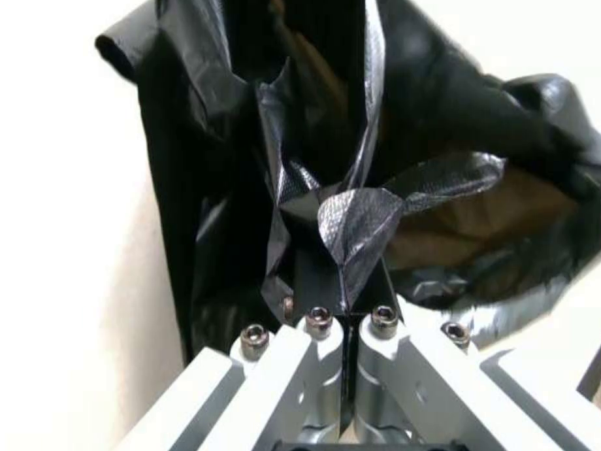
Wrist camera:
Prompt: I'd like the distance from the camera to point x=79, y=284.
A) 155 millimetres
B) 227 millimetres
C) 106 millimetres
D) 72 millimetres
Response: B) 227 millimetres

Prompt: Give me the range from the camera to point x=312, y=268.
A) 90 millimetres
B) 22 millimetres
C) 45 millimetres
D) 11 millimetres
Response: A) 90 millimetres

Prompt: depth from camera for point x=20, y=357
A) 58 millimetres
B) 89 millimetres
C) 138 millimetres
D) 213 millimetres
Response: D) 213 millimetres

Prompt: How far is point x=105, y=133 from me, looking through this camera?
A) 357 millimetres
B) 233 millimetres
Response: B) 233 millimetres

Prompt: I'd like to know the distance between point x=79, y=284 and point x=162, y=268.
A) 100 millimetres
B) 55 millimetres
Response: B) 55 millimetres

